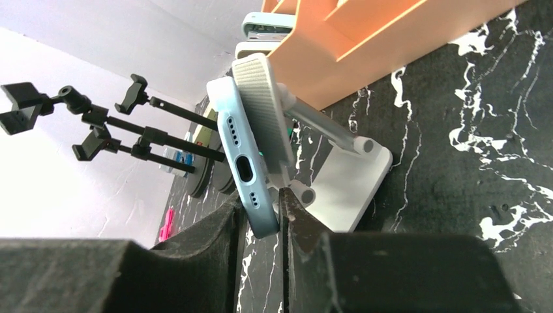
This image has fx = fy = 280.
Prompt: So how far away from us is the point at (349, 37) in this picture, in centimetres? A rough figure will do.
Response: Roughly 24 centimetres

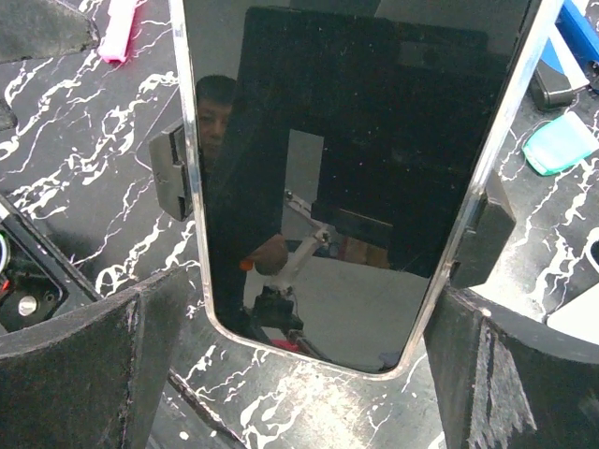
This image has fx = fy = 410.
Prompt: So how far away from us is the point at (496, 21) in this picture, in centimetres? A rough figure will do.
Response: Roughly 7 centimetres

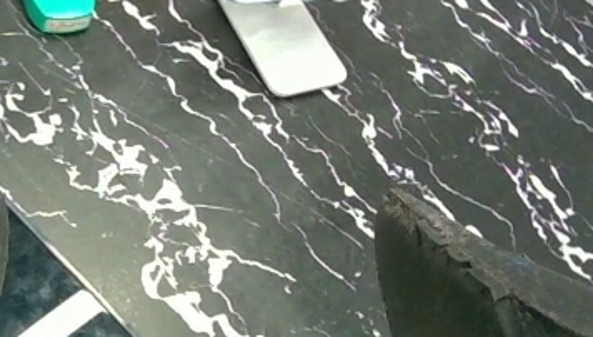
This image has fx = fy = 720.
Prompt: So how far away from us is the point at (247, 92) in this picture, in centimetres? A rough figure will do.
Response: Roughly 49 centimetres

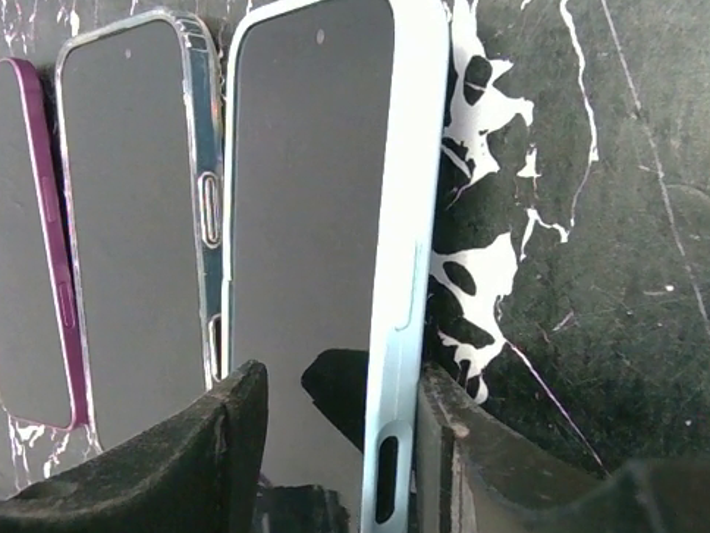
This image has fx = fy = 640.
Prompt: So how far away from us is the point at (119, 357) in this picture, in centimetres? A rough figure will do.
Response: Roughly 22 centimetres

